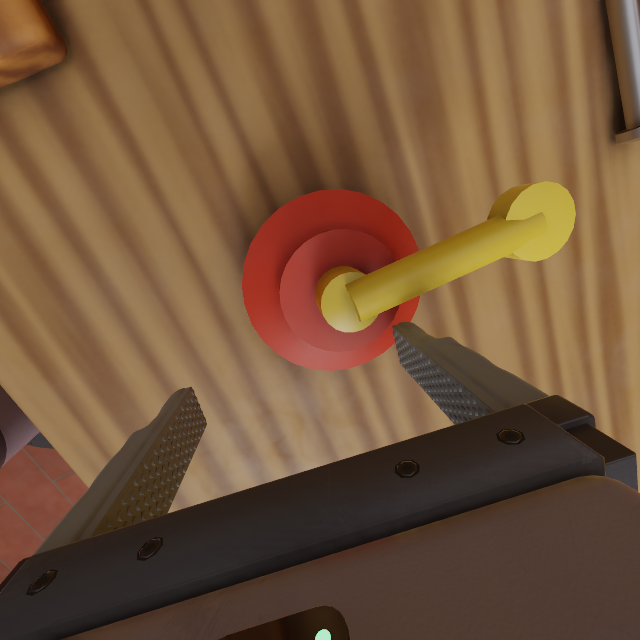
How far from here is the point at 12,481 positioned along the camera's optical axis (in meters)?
1.12

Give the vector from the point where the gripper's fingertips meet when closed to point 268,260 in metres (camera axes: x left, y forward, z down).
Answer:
(0.017, 0.003, -0.063)

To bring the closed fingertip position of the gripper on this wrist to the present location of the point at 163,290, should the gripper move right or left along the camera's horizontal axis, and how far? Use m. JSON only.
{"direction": "left", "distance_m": 0.096}

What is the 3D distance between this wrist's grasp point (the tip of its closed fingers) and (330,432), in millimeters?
121

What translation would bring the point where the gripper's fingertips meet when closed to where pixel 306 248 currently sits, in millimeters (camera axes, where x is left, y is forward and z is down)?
(-5, -9, -67)

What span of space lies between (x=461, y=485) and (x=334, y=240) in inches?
5.41

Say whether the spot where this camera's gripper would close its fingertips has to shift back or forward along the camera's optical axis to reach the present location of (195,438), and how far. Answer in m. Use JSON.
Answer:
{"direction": "back", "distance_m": 0.019}

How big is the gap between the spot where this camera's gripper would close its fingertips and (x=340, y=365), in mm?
41

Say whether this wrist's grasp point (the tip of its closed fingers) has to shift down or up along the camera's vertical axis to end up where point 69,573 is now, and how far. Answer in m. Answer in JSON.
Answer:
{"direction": "down", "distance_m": 0.017}

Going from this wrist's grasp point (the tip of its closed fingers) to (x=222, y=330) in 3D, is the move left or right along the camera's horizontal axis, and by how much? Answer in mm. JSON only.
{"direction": "left", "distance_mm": 60}

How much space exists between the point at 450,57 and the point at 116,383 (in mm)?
318

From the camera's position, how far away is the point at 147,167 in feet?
0.69

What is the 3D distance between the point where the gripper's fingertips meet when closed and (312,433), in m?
0.12

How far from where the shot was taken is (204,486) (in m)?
0.28

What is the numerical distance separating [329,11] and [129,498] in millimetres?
267

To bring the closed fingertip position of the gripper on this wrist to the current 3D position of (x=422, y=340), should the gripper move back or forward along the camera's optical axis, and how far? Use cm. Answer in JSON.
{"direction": "back", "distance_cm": 3.5}

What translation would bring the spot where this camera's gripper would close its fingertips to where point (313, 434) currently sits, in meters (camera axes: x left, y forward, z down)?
(-0.006, 0.098, 0.066)

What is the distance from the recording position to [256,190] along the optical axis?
0.22 metres

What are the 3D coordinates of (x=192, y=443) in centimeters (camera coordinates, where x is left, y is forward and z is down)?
(6.1, 16.0, 5.9)

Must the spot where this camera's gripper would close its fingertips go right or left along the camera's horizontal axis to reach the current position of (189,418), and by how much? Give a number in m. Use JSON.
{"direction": "left", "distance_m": 0.052}
